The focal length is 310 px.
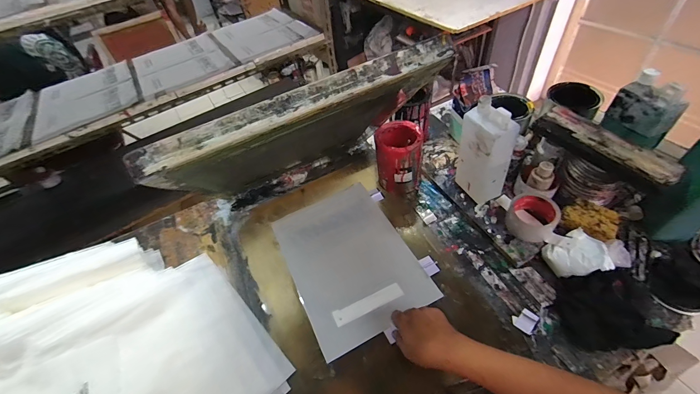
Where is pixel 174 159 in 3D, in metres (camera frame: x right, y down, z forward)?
(-0.183, -0.039, 0.330)

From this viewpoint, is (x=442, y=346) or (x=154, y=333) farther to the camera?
(x=154, y=333)

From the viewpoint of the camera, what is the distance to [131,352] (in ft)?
1.923

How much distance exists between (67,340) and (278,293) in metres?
0.387

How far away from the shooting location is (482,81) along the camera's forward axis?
0.756 metres

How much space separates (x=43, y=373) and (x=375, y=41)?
2650mm

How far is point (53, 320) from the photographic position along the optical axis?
609mm

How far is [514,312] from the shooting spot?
576 millimetres

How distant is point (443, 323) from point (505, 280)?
0.683 ft

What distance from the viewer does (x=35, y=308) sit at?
2.021ft

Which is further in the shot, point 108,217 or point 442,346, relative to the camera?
point 108,217

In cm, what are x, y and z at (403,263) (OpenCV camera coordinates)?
(11.3, 14.0, 65.6)

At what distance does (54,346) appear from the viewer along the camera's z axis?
581 mm

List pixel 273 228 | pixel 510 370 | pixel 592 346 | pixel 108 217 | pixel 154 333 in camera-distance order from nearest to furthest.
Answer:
pixel 510 370 → pixel 592 346 → pixel 154 333 → pixel 273 228 → pixel 108 217

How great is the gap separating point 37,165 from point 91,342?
1.449m

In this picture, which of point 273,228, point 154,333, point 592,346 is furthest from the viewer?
point 273,228

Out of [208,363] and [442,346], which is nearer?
[442,346]

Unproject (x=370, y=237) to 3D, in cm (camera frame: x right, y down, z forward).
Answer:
(4.6, 9.0, 69.4)

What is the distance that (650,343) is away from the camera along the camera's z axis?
0.502 m

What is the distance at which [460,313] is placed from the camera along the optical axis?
58.4cm

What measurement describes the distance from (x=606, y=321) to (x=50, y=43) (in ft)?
8.036

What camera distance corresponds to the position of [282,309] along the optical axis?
0.632 m

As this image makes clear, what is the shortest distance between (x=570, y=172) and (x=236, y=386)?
75.9cm
